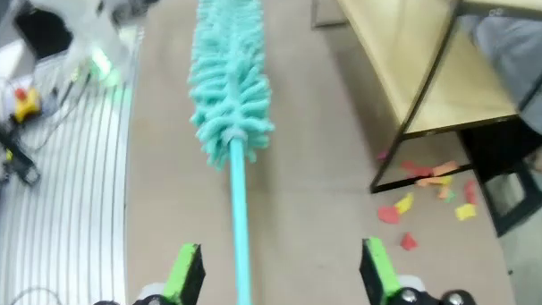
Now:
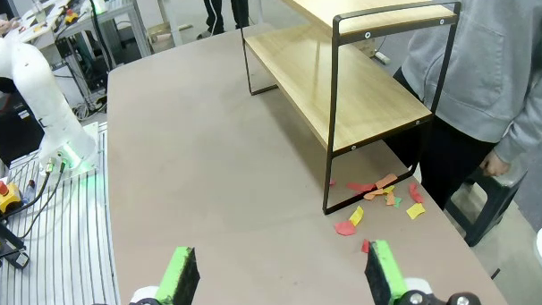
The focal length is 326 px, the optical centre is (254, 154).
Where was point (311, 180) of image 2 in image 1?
[364, 148]
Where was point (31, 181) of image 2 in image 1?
[54, 89]
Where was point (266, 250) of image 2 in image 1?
[297, 220]
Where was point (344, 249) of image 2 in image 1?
[383, 239]
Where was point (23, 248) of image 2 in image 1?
[34, 165]
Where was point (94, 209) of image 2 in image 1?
[116, 127]
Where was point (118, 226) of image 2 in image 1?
[136, 158]
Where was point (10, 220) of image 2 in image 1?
[26, 130]
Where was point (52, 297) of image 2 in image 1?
[59, 219]
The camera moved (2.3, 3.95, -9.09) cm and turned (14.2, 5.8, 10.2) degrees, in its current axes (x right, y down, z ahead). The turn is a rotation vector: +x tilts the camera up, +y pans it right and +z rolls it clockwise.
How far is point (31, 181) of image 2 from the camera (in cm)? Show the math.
In image 1: (54, 89)
Lens distortion: too large to triangulate
Depth ≈ 89.9 cm
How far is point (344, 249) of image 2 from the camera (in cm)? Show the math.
In image 1: (383, 239)
Lens distortion: too large to triangulate
Depth ≈ 49.4 cm
